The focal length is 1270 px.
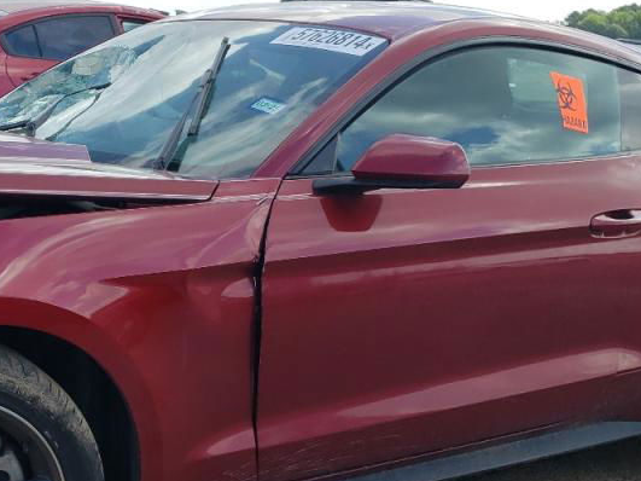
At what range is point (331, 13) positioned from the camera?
4.07 m

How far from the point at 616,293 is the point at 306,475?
1.22 metres

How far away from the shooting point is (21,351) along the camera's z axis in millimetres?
2933

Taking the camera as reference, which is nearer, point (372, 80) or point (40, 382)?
point (40, 382)

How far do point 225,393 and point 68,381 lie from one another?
40cm

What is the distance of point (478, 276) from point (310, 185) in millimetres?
604

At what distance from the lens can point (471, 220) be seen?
3622mm

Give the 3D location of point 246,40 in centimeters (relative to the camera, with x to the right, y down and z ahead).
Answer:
(-23, -61, 393)

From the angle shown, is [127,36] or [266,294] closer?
[266,294]

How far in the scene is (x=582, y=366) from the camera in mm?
4004

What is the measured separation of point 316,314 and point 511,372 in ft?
2.64

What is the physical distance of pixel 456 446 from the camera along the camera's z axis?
3.75 metres

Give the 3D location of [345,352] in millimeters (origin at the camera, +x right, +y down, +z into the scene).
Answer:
(66, 294, 3361)

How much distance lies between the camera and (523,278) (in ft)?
12.3

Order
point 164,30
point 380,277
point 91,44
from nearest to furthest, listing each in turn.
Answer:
1. point 380,277
2. point 164,30
3. point 91,44

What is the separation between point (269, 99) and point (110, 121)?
52 centimetres

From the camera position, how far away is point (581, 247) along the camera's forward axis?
3.91 meters

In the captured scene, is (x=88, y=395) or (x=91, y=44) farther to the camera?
(x=91, y=44)

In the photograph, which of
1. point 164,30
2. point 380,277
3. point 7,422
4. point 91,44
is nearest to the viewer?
point 7,422

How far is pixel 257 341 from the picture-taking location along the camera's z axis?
3173mm

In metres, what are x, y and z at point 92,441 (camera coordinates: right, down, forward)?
(-0.53, 0.47, 2.89)

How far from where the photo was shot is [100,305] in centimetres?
289

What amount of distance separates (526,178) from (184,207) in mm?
1186
